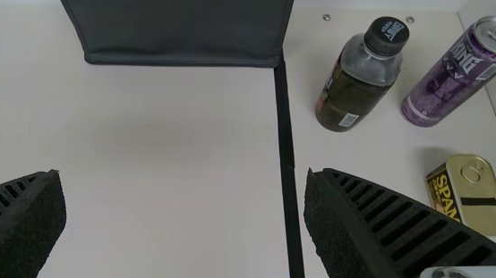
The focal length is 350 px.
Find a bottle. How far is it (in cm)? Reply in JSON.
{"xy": [367, 67], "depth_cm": 38.2}
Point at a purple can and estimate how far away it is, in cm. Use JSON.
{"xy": [466, 67], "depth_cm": 39.3}
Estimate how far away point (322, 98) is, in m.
0.47
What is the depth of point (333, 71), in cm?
42.6
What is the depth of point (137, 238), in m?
0.43
